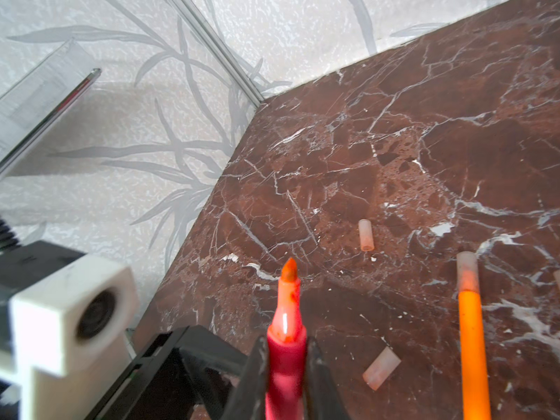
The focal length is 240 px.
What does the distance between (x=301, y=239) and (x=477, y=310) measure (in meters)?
0.222

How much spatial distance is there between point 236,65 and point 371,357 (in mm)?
769

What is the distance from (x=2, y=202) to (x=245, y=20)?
63.3 centimetres

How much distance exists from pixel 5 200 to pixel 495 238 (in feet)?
2.465

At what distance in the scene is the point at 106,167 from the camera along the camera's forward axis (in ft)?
1.796

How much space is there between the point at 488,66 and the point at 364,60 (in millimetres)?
253

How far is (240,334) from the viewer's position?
0.350m

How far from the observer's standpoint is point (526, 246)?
8.13 inches

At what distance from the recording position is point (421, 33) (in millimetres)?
454

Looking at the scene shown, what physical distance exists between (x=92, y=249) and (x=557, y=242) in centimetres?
74.4

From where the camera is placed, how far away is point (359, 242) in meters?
0.307

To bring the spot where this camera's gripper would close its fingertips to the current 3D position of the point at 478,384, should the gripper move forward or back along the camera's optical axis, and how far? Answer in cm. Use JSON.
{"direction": "forward", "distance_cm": 8.0}

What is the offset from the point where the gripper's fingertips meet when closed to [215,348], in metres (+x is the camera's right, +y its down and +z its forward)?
(-0.039, 0.027, 0.049)

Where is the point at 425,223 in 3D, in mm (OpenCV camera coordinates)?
(166, 15, 268)

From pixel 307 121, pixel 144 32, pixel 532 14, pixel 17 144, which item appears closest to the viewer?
pixel 532 14

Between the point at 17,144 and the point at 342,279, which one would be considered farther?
the point at 17,144

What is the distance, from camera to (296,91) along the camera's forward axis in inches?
25.66

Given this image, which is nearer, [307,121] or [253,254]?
[253,254]

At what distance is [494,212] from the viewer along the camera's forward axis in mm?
233

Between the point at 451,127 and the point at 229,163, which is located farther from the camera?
the point at 229,163

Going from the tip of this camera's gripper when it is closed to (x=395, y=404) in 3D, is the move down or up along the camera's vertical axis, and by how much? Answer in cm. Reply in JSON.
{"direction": "down", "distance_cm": 11.1}

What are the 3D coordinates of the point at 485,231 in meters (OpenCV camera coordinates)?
(0.202, 0.020, 0.230)

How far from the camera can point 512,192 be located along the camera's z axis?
23.2 cm

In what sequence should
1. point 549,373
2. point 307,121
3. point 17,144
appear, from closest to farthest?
point 549,373
point 17,144
point 307,121

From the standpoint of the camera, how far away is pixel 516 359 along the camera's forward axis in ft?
0.583

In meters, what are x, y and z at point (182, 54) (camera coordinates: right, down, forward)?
(-0.264, -0.393, 0.645)

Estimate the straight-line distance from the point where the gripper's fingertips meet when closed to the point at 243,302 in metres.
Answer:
0.304
